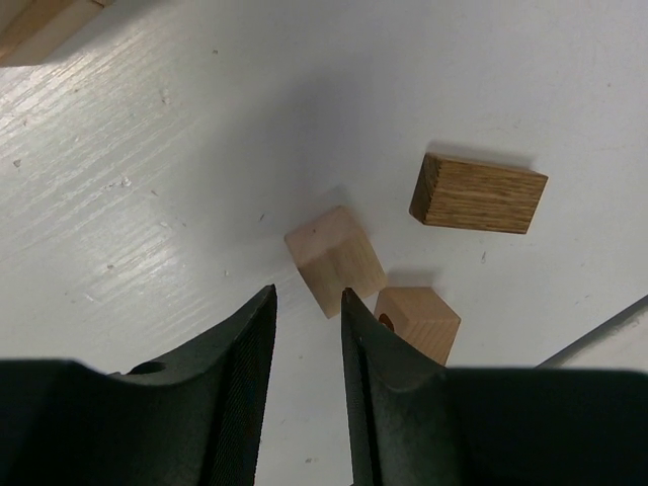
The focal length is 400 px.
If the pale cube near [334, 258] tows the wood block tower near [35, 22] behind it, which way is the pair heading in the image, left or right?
right
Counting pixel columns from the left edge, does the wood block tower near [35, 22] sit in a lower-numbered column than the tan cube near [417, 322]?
yes
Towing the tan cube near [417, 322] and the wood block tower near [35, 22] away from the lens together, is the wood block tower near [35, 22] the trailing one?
yes
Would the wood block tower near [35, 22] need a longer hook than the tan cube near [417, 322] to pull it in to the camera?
no
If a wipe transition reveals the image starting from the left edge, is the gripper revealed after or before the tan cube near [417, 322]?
before
